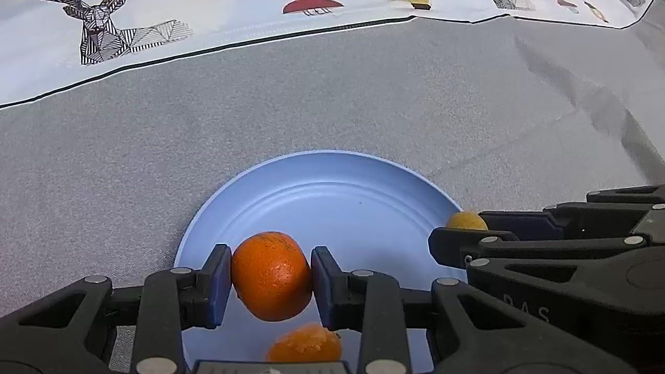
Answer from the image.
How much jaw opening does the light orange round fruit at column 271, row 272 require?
2.9 cm
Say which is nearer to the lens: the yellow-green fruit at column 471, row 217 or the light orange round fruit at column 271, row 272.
The light orange round fruit
